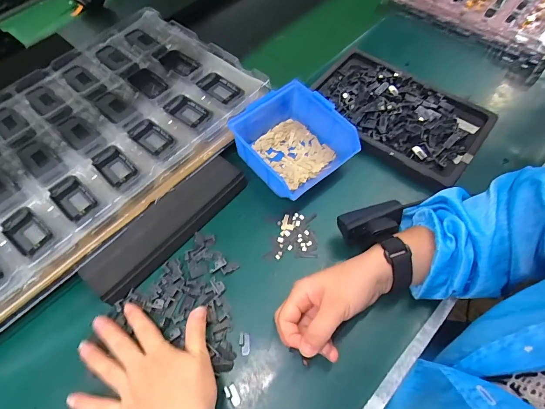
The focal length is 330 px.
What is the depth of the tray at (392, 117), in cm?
48.7
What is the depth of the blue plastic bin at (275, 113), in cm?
44.9
